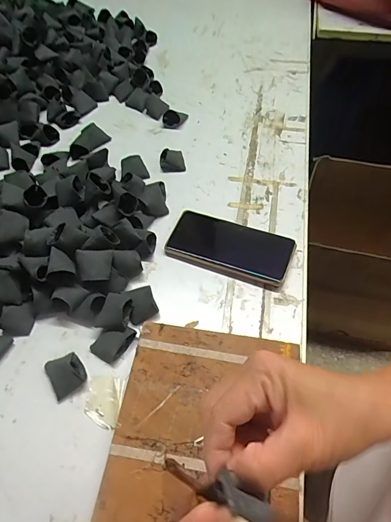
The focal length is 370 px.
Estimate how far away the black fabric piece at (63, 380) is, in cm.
40.6
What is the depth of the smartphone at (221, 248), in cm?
49.8
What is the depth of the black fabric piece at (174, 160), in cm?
60.0
